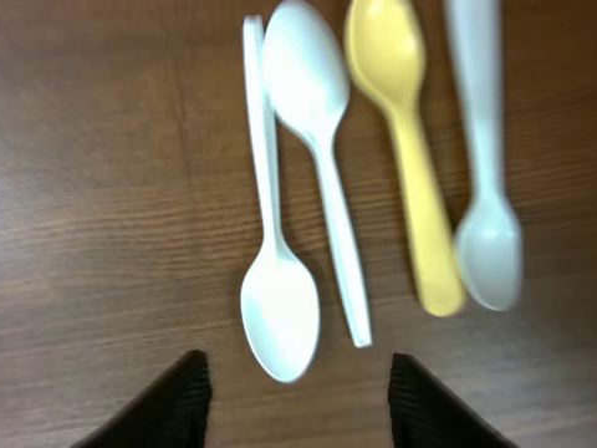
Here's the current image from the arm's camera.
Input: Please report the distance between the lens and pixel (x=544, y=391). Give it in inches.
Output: ~8.6 inches
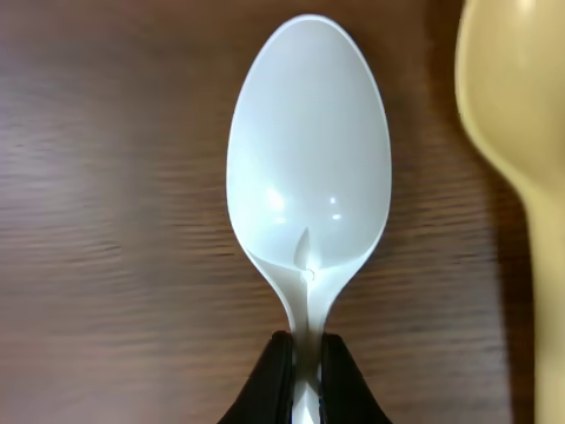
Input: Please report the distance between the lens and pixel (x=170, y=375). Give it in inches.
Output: ~4.5 inches
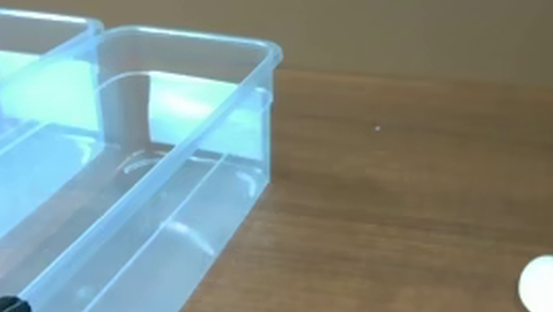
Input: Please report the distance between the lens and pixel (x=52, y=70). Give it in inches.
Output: ~16.9 inches
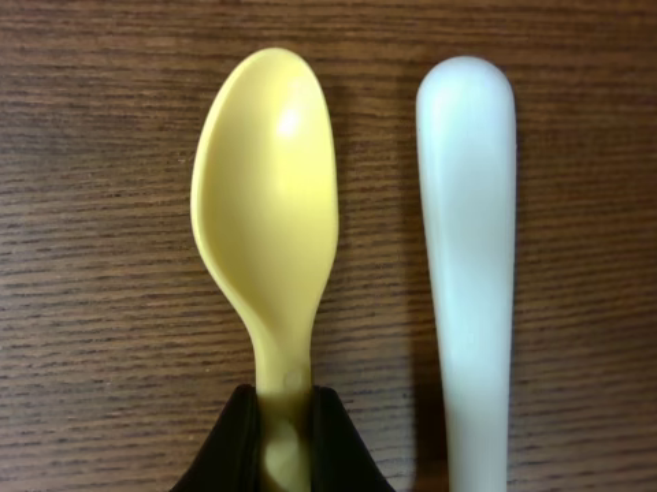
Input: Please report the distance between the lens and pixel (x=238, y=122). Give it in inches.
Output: ~3.5 inches
